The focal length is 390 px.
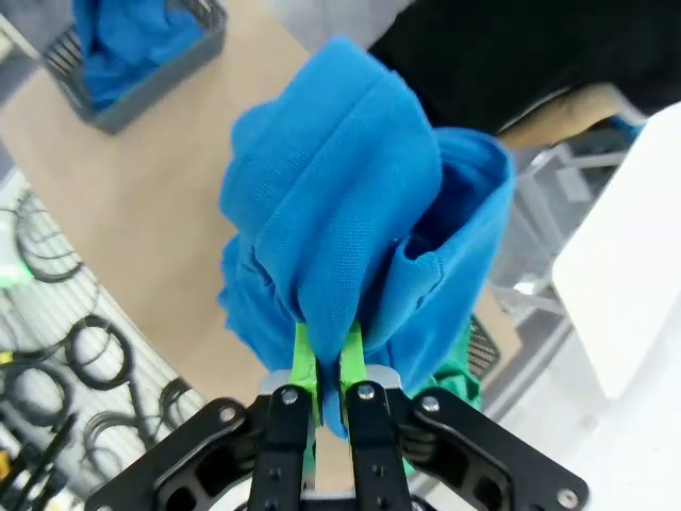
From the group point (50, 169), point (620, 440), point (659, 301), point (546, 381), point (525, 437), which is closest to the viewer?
point (50, 169)

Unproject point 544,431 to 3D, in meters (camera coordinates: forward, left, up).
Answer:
(1.628, -1.017, -0.830)

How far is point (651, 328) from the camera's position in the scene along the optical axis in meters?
1.040

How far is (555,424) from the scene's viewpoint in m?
1.604

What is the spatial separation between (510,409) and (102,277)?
2039mm

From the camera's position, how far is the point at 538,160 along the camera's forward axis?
1787mm

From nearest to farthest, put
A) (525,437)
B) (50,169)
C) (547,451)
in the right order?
(50,169) < (547,451) < (525,437)

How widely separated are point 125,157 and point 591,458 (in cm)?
195.6

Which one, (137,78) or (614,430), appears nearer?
(137,78)

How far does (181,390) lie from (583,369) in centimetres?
191.2

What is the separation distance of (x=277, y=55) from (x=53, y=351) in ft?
2.714

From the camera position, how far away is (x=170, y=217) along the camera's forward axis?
65.9 cm

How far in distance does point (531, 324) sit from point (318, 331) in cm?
215.5

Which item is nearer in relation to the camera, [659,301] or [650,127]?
[650,127]

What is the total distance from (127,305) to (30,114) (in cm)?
45.5

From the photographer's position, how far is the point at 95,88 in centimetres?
55.8

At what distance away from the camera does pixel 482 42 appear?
1.742 feet

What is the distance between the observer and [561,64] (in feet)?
1.486

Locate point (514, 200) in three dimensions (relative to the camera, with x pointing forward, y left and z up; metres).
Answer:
(1.880, -0.913, 0.339)

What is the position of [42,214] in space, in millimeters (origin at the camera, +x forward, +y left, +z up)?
(696, 683, 116)

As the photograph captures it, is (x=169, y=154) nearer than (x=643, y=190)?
Yes

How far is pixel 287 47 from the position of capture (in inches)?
26.86

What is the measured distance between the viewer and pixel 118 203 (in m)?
0.632
